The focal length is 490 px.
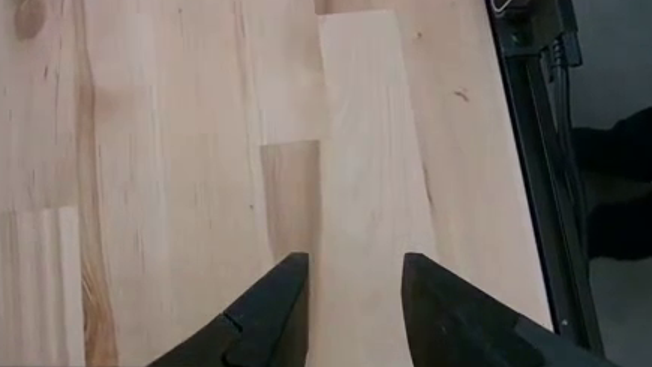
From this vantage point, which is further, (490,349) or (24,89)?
(24,89)

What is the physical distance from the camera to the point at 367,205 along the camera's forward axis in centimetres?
24.7

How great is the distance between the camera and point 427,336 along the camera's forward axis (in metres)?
0.087

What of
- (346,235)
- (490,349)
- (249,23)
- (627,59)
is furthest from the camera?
(627,59)

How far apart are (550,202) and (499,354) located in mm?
208

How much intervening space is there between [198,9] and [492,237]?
19.7 cm

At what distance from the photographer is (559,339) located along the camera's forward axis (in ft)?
0.216

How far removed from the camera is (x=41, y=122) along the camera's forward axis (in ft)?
0.818

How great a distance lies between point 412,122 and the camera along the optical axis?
257 millimetres

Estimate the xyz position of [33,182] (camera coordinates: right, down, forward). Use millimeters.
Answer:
(-149, -1, 243)

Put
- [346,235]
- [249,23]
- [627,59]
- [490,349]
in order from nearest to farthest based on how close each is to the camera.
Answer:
1. [490,349]
2. [346,235]
3. [249,23]
4. [627,59]

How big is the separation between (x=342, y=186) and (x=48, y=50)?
17.3 cm

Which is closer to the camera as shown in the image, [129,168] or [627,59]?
[129,168]

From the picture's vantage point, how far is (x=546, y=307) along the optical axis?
24.0cm

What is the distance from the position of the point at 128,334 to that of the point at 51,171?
0.301 feet

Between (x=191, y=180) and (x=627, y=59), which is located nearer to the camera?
(x=191, y=180)

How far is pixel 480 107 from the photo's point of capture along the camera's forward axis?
259 mm

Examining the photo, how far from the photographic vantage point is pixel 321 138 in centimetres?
25.3

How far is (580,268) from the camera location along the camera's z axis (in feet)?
0.799

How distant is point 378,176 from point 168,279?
4.60 inches

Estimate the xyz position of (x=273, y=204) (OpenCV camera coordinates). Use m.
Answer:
(-0.027, 0.011, 0.245)

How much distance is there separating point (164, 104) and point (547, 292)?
21.9 centimetres

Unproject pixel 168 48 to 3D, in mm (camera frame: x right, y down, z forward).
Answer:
(-84, -72, 260)
